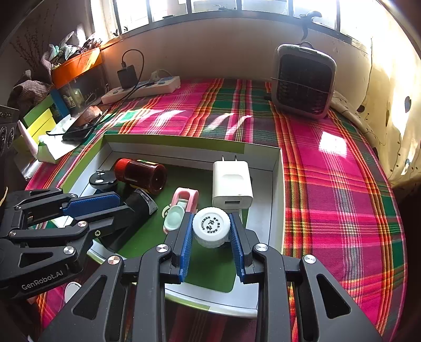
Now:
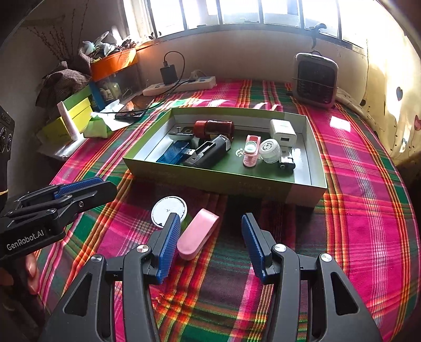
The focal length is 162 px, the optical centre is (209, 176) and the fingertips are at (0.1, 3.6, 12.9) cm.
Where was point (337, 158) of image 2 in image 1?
[320, 214]
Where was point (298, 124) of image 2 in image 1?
[266, 158]
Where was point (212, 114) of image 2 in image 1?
[147, 143]
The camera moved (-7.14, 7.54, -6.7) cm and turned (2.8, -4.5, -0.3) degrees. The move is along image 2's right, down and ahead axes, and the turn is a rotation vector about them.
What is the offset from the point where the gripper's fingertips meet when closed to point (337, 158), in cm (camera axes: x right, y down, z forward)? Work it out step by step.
Match in image 1: (320, 214)
Lens distortion: too large to triangulate
Depth ≈ 19.4 cm
Right of the camera ≈ 19.9 cm
Down from the camera ≈ -2.9 cm
Offset = (right, down, depth) - fingertips = (19.9, -2.9, 19.4) - (0.1, 3.6, 12.9) = (19.8, -6.5, 6.5) cm
Between the fingers? no
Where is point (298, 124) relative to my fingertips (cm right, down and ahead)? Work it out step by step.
Match in image 1: (266, 158)
Lens distortion: too large to triangulate
Depth ≈ 22.6 cm
Right of the camera ≈ 14.5 cm
Down from the camera ≈ -8.6 cm
Offset = (right, down, depth) - fingertips = (14.5, -8.6, 22.6) - (0.1, 3.6, 12.9) = (14.4, -12.2, 9.7) cm
Between the fingers? no
